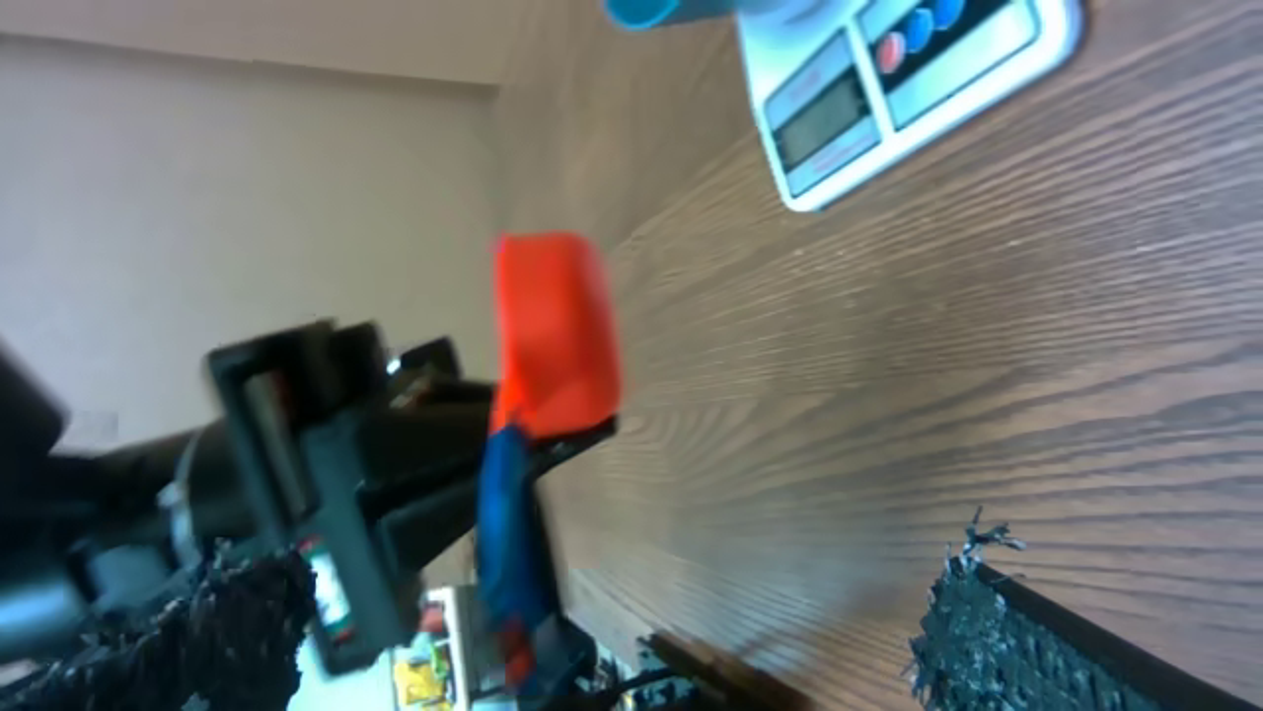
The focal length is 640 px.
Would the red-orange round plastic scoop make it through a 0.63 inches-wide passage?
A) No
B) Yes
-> A
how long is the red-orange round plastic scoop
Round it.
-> 2 inches
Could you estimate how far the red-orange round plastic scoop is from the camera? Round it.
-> 7 inches
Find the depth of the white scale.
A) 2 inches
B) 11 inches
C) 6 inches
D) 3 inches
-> B
